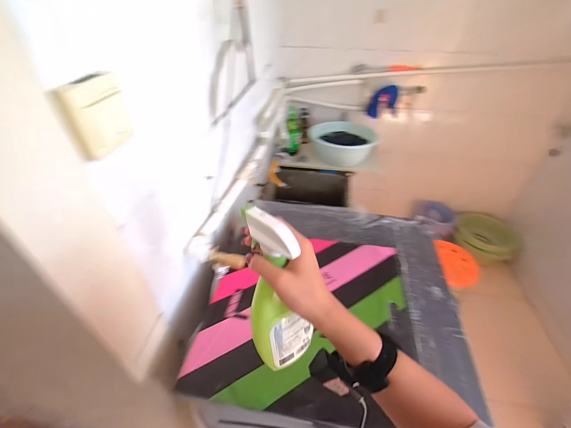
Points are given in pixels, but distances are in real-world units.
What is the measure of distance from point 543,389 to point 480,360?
24.1 centimetres

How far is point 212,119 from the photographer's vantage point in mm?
712

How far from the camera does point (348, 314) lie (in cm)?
31.5

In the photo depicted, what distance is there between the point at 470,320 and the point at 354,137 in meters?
1.12

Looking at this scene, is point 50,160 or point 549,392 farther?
point 549,392

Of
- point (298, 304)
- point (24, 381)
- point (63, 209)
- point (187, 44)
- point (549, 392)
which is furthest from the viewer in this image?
point (549, 392)

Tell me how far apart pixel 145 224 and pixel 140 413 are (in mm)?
1014

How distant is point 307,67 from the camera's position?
1.44 m

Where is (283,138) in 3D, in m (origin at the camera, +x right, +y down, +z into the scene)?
(-0.011, -0.389, 1.437)

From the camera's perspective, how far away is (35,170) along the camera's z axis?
29.3 centimetres

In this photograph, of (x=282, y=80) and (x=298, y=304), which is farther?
(x=282, y=80)

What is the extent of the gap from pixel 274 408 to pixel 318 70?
4.731 ft

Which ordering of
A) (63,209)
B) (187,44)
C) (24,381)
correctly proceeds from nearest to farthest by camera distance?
(63,209) < (187,44) < (24,381)

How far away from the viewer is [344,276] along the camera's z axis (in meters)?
0.71

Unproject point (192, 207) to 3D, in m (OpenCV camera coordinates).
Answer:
(-0.221, -0.016, 0.666)

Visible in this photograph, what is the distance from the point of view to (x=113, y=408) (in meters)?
1.09

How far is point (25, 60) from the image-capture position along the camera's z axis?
0.903 feet

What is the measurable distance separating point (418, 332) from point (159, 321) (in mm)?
548

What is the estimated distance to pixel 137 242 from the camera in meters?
0.50

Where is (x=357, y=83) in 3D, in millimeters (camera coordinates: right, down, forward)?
(373, -678, 1455)

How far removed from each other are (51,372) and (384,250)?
126.4cm

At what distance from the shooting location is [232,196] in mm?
853

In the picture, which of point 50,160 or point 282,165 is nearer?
point 50,160
